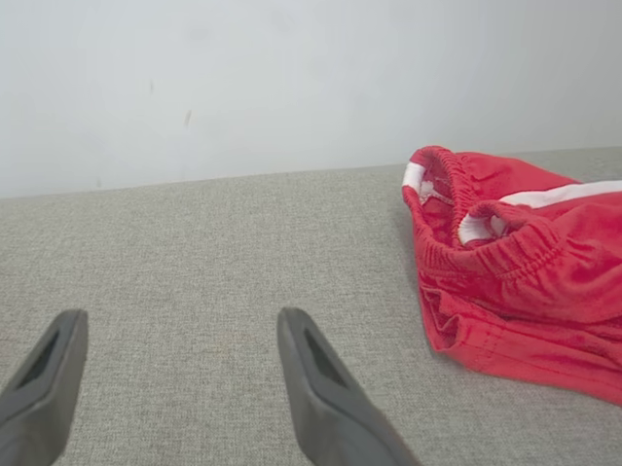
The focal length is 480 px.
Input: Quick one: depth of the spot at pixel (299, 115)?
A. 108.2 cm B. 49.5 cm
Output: B. 49.5 cm
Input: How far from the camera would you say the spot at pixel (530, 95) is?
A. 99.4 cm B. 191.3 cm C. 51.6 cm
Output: C. 51.6 cm
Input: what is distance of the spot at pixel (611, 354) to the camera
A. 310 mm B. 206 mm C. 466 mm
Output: B. 206 mm
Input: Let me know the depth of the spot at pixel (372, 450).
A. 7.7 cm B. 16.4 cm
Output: A. 7.7 cm
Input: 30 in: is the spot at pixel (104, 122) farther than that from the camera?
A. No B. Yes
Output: A. No
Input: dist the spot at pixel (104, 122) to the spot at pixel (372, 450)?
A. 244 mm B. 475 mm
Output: B. 475 mm
